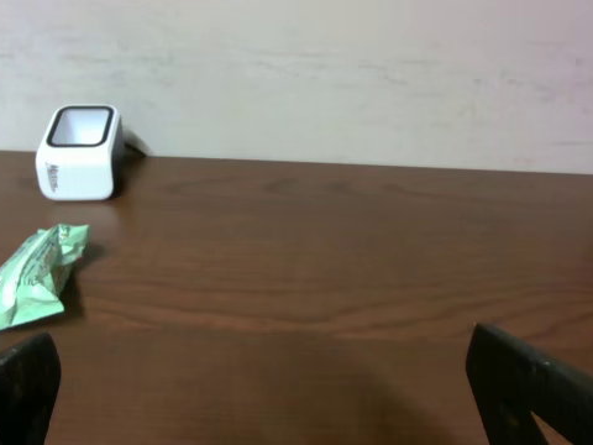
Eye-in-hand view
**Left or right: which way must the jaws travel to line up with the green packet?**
Left

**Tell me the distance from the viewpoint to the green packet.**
29.8cm

